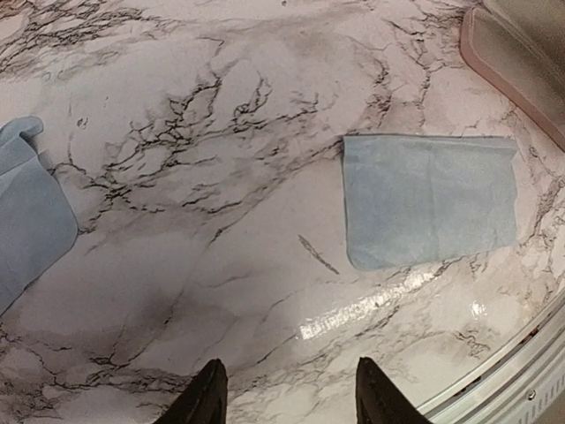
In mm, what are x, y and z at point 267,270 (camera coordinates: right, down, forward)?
(-10, 26, 148)

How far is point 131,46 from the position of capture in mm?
142

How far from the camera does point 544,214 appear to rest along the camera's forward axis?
18.5 centimetres

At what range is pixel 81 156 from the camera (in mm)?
135

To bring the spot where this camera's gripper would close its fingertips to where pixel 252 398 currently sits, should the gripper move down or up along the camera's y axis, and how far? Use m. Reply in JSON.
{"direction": "down", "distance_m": 0.045}

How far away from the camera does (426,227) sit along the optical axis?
0.163 m

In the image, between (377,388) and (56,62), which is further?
(56,62)

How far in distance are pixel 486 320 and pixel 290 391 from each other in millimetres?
142

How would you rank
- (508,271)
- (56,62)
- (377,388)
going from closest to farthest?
(377,388) → (56,62) → (508,271)

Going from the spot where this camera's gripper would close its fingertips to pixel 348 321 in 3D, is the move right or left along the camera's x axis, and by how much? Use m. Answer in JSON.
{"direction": "right", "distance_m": 0.031}

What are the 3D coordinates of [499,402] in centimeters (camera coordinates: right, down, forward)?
(17.5, 15.3, 17.2)

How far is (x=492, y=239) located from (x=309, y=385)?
0.499 feet

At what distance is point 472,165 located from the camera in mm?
173

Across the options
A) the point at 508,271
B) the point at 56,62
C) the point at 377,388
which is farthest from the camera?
the point at 508,271

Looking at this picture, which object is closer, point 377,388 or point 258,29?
point 377,388

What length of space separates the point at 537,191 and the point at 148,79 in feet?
0.953

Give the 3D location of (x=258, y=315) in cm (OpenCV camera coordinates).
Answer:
(-1.5, 4.9, 14.5)

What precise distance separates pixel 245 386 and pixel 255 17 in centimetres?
21.5

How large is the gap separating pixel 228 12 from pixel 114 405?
0.244 m

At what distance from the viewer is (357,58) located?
6.47 inches

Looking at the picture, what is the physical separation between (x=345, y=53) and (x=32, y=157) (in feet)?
0.646

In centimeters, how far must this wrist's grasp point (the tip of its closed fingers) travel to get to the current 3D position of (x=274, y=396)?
6.8

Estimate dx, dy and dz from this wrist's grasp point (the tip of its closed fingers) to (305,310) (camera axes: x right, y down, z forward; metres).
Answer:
(0.008, -0.005, 0.056)

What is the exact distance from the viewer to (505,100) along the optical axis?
18.6 centimetres

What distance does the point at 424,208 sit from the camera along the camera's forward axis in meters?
0.163

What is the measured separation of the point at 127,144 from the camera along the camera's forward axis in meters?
0.140

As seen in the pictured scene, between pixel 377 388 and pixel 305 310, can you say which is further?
pixel 305 310
